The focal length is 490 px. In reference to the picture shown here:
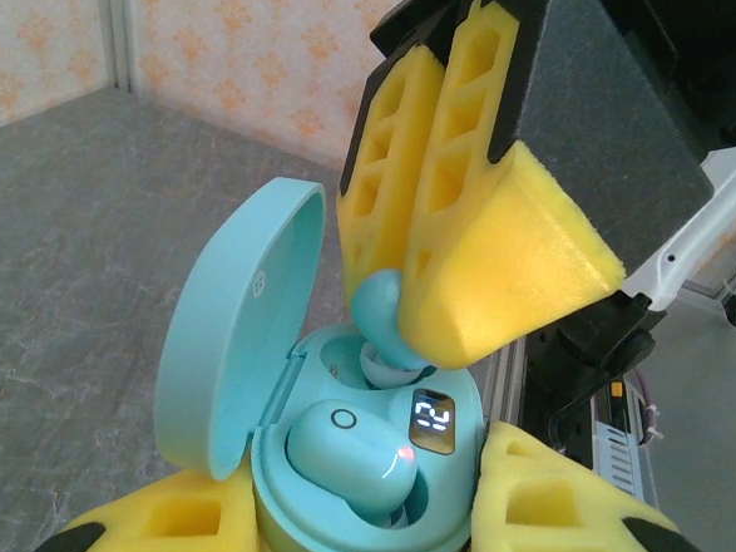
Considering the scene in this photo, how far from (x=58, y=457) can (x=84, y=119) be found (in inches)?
21.44

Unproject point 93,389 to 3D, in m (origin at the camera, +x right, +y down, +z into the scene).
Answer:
(-0.228, 0.094, 0.401)

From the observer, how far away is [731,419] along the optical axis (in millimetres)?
549

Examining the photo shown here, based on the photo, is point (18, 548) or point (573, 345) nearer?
point (18, 548)

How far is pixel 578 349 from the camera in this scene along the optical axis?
447 millimetres

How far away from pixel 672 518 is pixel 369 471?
49.3cm

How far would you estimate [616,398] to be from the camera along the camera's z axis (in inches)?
20.79

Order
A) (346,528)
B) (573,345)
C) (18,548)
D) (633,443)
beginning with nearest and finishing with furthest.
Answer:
(346,528)
(18,548)
(573,345)
(633,443)

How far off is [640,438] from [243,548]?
0.540 meters

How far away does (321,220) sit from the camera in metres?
0.101

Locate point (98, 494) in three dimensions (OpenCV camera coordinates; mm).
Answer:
(-192, 156, 342)

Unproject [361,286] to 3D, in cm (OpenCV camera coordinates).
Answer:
(-0.1, 0.2, 9.6)

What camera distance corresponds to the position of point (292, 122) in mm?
803

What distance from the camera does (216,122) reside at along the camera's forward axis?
0.848m

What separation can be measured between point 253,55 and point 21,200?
0.395 m

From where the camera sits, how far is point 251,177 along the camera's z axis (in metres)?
0.696

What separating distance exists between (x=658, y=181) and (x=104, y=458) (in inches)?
15.79

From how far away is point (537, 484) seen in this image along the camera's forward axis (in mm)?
71

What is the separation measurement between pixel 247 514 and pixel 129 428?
0.374 m

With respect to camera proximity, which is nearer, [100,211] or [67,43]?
[100,211]

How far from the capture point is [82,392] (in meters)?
0.397

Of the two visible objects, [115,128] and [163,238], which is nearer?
[163,238]

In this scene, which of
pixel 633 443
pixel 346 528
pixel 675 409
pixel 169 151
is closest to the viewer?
pixel 346 528
